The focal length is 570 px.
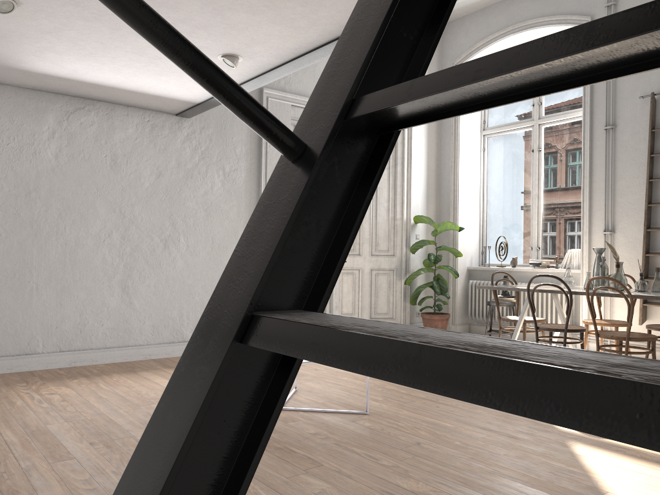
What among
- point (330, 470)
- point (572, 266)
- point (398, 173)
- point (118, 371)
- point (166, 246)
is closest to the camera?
point (330, 470)

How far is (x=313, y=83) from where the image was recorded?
6.88 m

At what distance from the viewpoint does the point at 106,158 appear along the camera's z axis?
541 centimetres

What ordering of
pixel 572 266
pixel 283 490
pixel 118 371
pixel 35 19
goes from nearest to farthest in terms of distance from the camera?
pixel 283 490, pixel 35 19, pixel 118 371, pixel 572 266

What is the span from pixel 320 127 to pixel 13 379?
491 cm

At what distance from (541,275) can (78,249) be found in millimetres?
4140

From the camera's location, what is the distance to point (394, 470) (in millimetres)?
2773

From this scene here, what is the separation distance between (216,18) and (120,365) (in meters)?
3.31

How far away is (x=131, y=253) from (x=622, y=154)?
5.25 meters

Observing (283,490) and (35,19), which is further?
(35,19)

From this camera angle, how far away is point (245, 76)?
14.9ft

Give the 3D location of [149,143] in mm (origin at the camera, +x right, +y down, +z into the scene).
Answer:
(-1788, -1078, 5654)

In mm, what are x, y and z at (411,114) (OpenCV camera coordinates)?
(82, -139, 575)

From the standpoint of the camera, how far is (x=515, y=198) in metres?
7.84

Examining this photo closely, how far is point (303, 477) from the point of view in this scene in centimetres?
266

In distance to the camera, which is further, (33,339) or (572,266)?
(572,266)

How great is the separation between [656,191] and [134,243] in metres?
5.32

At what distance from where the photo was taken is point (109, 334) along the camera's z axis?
5.42m

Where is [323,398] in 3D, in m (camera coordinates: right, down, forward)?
(-0.04, 1.07, 4.17)

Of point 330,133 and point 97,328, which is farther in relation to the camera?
point 97,328

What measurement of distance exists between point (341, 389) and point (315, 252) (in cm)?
403

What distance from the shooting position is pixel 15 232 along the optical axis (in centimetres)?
494

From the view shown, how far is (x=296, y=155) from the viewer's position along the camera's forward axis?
58 centimetres
